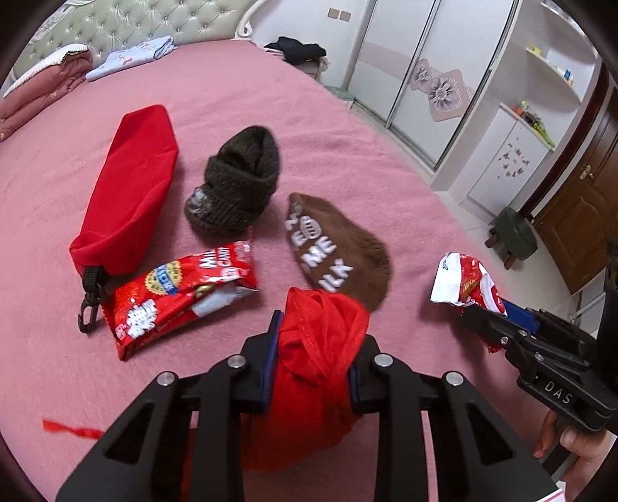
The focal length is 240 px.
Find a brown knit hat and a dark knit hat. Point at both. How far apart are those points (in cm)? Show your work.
Brown knit hat: at (336, 255), depth ~ 14.4 cm
Dark knit hat: at (240, 185), depth ~ 13.0 cm
Offset across the image ~ 7.0 cm
Depth offset = 14.4 - 13.0 = 1.4 cm
Straight-line distance = sqrt(offset across the image**2 + depth offset**2) = sqrt(7.0**2 + 1.4**2) = 7.1 cm
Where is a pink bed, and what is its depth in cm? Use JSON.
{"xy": [270, 116], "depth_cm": 29.3}
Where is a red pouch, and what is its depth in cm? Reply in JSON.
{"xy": [128, 185], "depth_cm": 14.6}
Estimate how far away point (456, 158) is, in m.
1.088
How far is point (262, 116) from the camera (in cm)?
29.1
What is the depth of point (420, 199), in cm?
25.7
